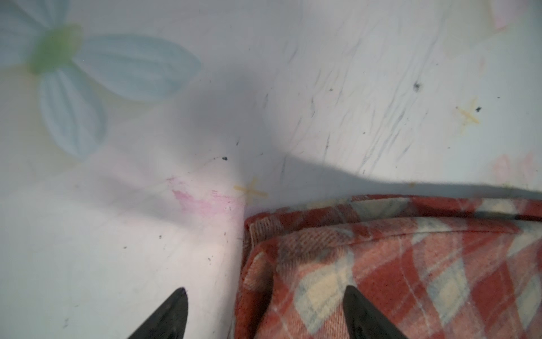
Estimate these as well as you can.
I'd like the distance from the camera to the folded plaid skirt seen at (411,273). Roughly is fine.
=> The depth is 14 cm.
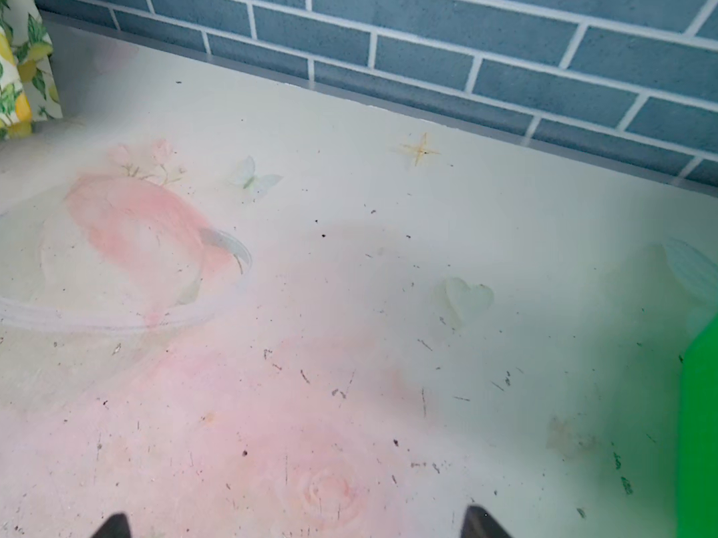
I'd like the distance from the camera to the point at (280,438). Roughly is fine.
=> The depth is 28 cm.
